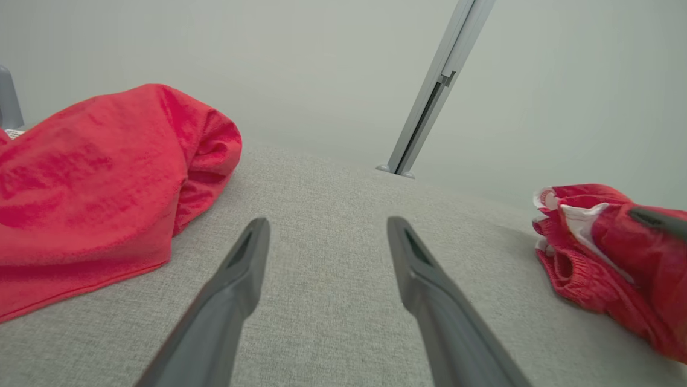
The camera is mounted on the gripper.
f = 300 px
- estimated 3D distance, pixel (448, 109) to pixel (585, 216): 48.2 centimetres
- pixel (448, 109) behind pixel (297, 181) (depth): 37.7 centimetres
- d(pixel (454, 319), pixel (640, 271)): 31.9 centimetres
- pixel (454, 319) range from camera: 6.6 centimetres
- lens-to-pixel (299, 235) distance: 25.6 centimetres
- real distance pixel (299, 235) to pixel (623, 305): 31.1 centimetres
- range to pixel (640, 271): 26.3 centimetres
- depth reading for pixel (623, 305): 27.2 centimetres
